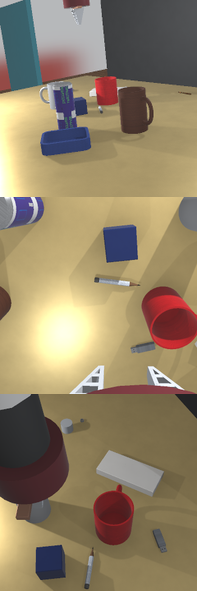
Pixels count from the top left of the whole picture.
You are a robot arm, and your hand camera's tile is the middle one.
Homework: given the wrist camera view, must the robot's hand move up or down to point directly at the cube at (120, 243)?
Camera frame says up.
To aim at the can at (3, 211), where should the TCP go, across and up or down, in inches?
4.9 inches left and 3.4 inches up to line up with the can at (3, 211).
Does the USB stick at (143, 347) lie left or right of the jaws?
My answer: right.
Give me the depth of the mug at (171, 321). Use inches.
About 16.7 inches from the camera.
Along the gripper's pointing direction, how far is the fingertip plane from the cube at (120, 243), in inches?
9.3 inches ahead.
